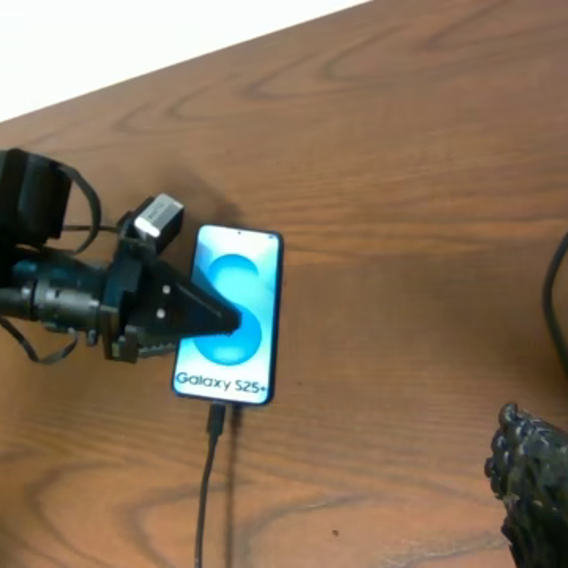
i need the depth for the phone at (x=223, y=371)
Report lengths in centimetres. -> The phone appears at a camera distance of 39.6 centimetres.
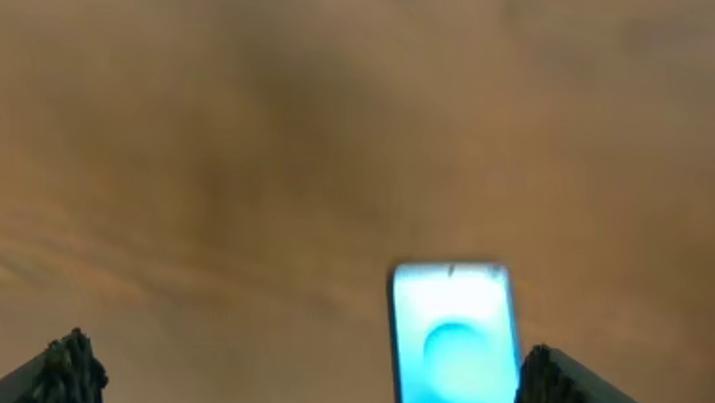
i need the depth for the phone
Report lengths in centimetres. -> The phone appears at a camera distance of 35.8 centimetres.
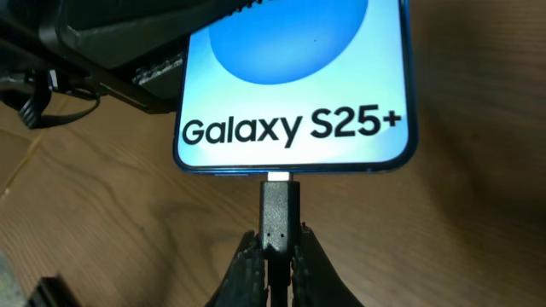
i need the depth for the phone
Report lengths in centimetres. -> The phone appears at a camera distance of 8.4 centimetres.
